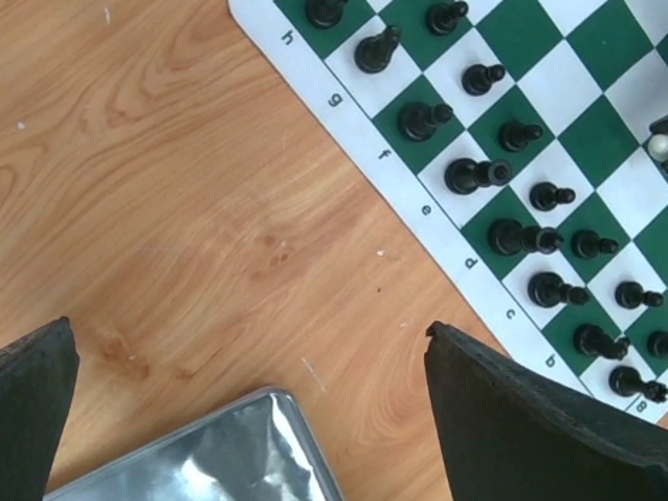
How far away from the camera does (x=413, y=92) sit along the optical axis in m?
0.32

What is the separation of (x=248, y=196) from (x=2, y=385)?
0.21 metres

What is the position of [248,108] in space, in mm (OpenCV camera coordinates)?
(-42, -69, 296)

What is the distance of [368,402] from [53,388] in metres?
0.22

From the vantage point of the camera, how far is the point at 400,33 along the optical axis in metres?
0.29

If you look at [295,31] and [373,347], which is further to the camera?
[373,347]

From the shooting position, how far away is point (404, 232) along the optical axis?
324 millimetres

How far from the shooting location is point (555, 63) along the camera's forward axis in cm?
34.2

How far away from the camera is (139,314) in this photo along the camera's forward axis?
0.940ft

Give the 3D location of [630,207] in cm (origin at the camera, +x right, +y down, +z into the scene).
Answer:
(16.2, -2.3, 36.2)

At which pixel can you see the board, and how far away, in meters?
[623, 131], 0.357 meters

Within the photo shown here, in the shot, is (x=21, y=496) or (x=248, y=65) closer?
(x=21, y=496)

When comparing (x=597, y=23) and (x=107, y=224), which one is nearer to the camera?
(x=107, y=224)

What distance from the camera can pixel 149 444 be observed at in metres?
0.28

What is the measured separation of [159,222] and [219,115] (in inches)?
2.30

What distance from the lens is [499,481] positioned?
110 mm

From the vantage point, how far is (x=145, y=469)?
288 mm

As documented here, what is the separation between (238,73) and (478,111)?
126 millimetres
